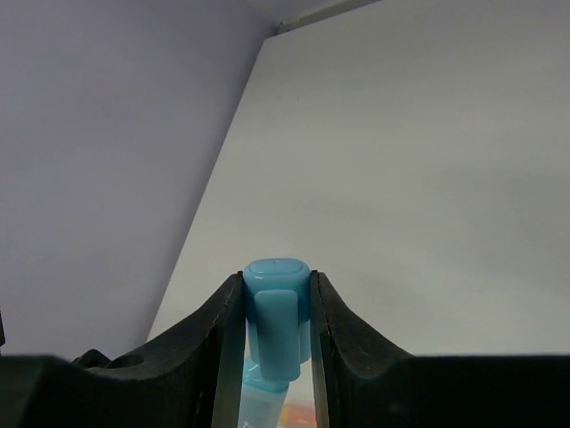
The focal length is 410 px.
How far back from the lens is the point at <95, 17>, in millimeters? 638 millimeters
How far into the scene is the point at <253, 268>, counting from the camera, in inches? 5.5 inches
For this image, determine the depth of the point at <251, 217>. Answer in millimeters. 600 millimeters
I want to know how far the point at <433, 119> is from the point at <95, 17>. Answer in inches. 21.1 inches
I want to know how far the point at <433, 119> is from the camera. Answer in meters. 0.409 meters
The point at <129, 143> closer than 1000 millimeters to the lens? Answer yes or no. yes
